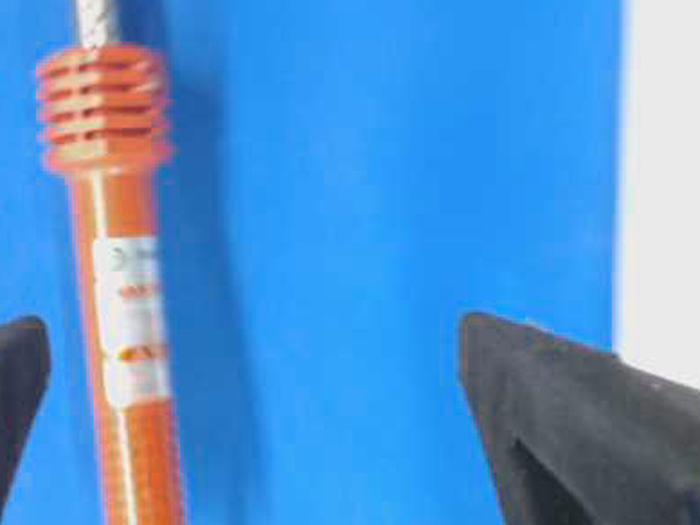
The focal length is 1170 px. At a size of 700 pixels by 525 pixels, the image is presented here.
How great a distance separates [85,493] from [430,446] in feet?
0.262

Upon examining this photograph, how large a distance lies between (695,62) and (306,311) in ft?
0.333

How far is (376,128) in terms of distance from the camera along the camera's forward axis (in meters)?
0.255

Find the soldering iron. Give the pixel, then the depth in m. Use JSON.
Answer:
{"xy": [125, 362], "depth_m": 0.230}

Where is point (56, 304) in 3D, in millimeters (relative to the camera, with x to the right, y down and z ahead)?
(-66, 9, 258)

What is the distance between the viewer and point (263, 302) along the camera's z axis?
0.851ft

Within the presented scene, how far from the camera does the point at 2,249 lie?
257mm

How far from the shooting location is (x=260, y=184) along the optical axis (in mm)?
255

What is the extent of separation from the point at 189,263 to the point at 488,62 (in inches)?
3.08

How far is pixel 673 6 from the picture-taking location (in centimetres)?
26.2

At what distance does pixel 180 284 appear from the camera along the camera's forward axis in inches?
10.16

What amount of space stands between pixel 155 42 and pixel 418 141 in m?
0.061

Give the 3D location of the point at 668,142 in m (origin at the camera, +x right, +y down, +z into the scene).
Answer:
(0.070, -0.026, 0.266)

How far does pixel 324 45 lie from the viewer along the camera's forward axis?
0.253 meters

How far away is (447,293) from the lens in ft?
0.852
